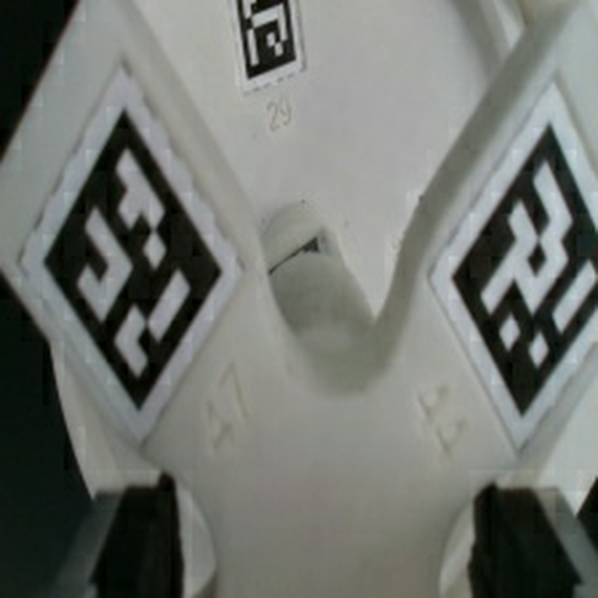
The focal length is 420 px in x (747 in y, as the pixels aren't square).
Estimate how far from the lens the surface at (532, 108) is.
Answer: 0.053 m
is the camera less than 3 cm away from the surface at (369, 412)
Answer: no
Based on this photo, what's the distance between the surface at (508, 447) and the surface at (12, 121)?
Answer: 0.187 m
